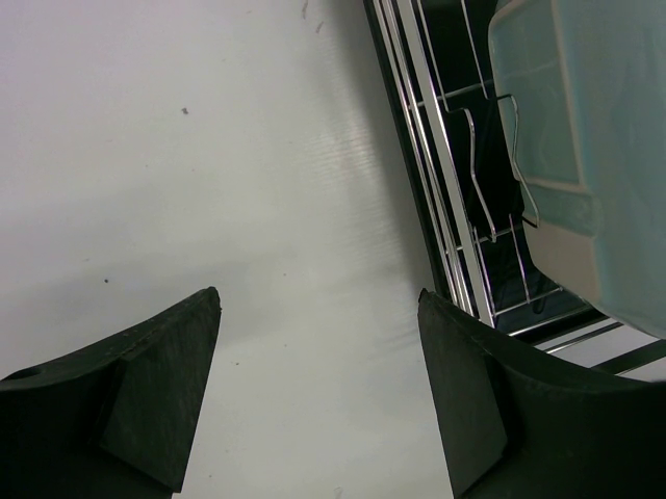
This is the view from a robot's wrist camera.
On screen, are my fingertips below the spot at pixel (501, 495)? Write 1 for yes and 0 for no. 0.
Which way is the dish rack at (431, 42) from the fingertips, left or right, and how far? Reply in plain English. 7.3 centimeters right, approximately.
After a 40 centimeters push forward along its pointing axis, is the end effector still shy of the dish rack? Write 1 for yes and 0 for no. 0
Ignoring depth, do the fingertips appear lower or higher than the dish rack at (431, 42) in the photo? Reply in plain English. The fingertips are lower in the photo.
